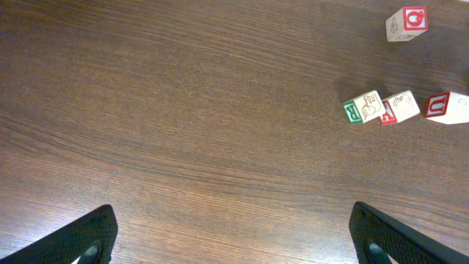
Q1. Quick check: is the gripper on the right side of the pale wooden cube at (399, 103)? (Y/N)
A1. N.

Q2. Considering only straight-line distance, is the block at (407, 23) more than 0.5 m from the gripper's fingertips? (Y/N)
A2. N.

